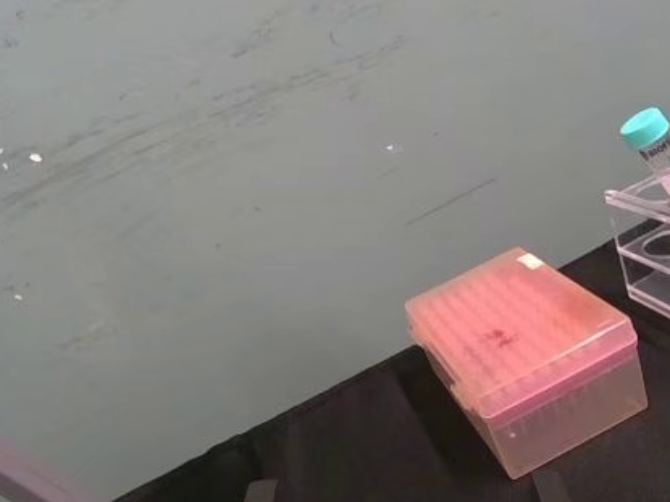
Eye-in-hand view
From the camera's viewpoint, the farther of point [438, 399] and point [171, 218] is point [171, 218].
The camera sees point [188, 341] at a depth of 70 cm.
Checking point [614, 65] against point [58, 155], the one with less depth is point [58, 155].
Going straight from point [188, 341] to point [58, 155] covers 23 cm.
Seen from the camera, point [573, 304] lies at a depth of 31 cm.
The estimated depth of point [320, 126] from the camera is 66 cm.
